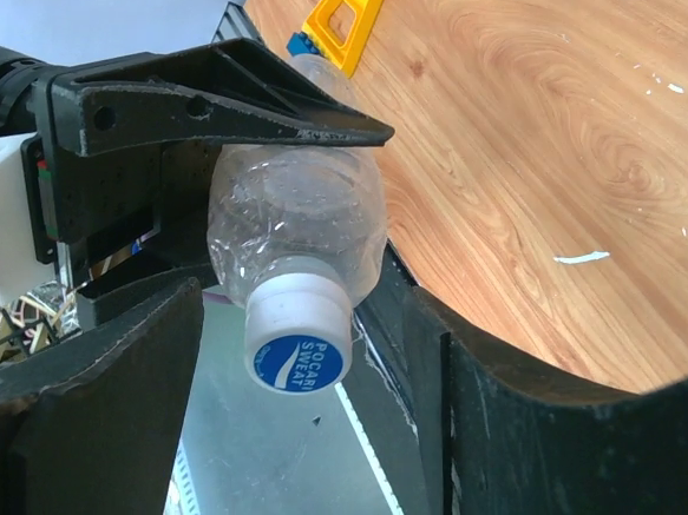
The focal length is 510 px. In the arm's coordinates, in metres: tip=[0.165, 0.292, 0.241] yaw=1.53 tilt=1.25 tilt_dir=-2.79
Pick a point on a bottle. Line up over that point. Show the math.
Bottle: pixel (295, 211)
Spot straight below the gripper: (300, 290)
Offset right in the image ~ -0.006 m
Offset up in the image ~ 0.026 m
Image right, in the arm's axes = (cos(yaw), sin(yaw)) = (cos(1.53), sin(1.53)) = (0.041, 0.999)
Image up, in the arm's axes = (-sin(yaw), cos(yaw)) = (-0.999, 0.041)
Move = offset right * image right + offset up * image up = -0.006 * (0.041, 0.999) + 0.026 * (-0.999, 0.041) = (-0.026, -0.005) m
New position = tip + move = (0.165, 0.292) + (-0.026, -0.005) = (0.139, 0.287) m
Distance to move = sqrt((-0.026)**2 + (-0.005)**2) = 0.026 m
Lined up to begin with (within 0.02 m)? 0.026 >= 0.02, so no
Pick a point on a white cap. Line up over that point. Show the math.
White cap: pixel (299, 308)
Spot straight below the gripper: (300, 290)
Offset right in the image ~ 0.012 m
Offset up in the image ~ -0.006 m
Image right, in the arm's axes = (cos(yaw), sin(yaw)) = (cos(1.53), sin(1.53)) = (0.041, 0.999)
Image up, in the arm's axes = (-sin(yaw), cos(yaw)) = (-0.999, 0.041)
Move = offset right * image right + offset up * image up = 0.012 * (0.041, 0.999) + (-0.006) * (-0.999, 0.041) = (0.006, 0.012) m
New position = tip + move = (0.165, 0.292) + (0.006, 0.012) = (0.171, 0.304) m
Distance to move = sqrt(0.006**2 + 0.012**2) = 0.013 m
Lined up to begin with (within 0.02 m)? 0.013 < 0.02, so yes
